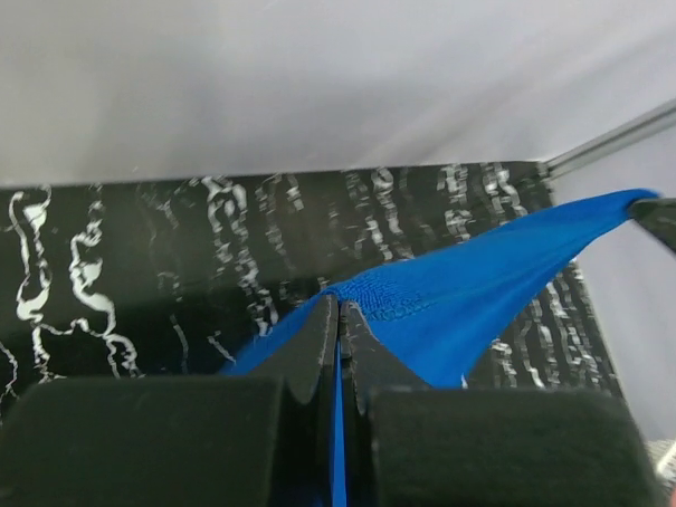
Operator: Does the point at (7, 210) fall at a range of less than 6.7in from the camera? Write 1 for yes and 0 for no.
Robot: 0
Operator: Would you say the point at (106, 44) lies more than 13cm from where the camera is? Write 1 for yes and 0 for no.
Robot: 1
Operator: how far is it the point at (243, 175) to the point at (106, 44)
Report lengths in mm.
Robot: 234mm
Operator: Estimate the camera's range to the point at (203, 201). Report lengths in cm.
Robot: 43.5cm
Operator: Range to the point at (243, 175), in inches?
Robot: 18.3in
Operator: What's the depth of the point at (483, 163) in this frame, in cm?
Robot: 68.9cm
